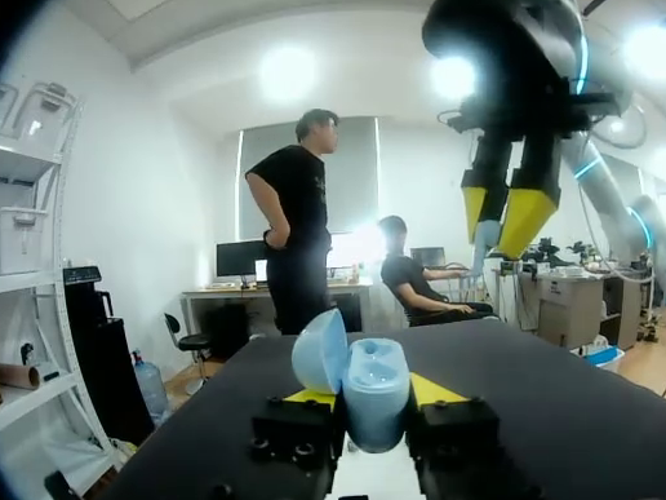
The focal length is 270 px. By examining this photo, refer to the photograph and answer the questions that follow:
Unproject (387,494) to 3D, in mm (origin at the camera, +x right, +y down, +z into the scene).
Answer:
(36, 197, 151)

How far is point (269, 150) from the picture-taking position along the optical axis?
114.85 inches

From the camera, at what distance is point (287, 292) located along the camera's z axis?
1.045 meters

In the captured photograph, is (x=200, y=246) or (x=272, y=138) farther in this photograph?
(x=272, y=138)

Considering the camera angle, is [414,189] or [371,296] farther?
[414,189]

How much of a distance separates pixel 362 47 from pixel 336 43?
20.2 cm

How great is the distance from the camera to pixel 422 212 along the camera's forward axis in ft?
8.960

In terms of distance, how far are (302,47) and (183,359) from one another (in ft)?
8.972

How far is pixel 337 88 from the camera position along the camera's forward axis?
7.410ft

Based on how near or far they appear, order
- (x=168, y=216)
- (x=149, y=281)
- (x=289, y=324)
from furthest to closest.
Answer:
(x=168, y=216)
(x=149, y=281)
(x=289, y=324)

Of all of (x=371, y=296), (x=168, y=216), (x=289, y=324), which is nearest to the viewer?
(x=289, y=324)

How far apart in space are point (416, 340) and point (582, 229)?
10.965 feet

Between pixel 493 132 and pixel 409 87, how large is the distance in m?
2.600

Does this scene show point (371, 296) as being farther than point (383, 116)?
No

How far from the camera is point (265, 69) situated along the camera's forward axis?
6.093ft

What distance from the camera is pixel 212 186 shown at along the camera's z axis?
2.833m

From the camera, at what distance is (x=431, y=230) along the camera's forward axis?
2.713m

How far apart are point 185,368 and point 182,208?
1.457 meters

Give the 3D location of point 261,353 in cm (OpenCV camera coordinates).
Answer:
(-16.9, 22.9, 57.2)

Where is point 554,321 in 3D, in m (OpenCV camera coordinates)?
(1.480, 0.459, 1.336)

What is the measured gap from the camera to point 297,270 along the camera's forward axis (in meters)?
1.042

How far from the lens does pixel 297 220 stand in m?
1.031

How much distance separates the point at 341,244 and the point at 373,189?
2.430 feet
